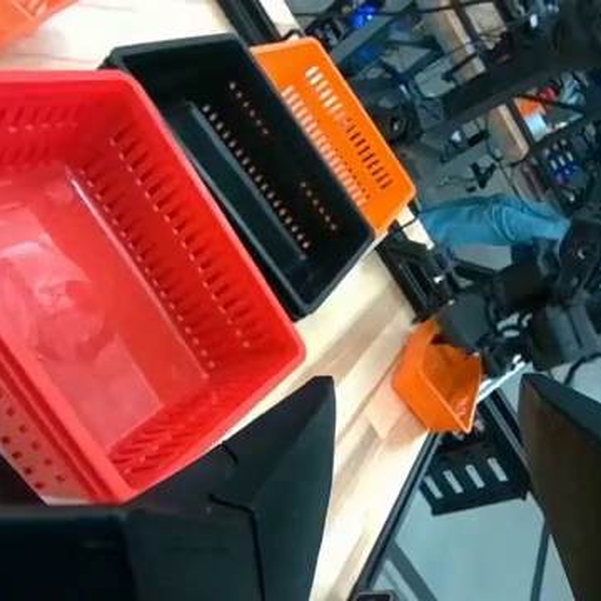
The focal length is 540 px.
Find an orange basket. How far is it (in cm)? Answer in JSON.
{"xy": [323, 101], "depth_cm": 44.7}
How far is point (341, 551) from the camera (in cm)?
52.5
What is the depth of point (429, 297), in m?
0.815
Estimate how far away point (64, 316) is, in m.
0.232
